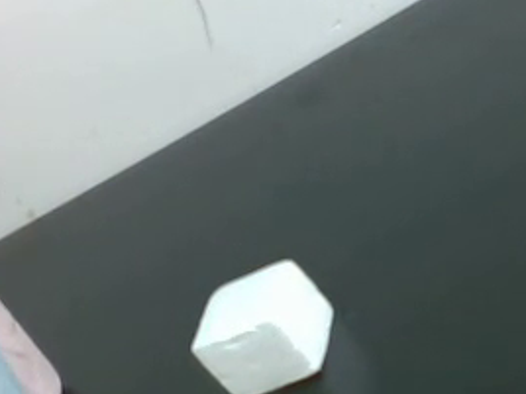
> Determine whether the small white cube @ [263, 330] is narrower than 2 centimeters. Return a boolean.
false
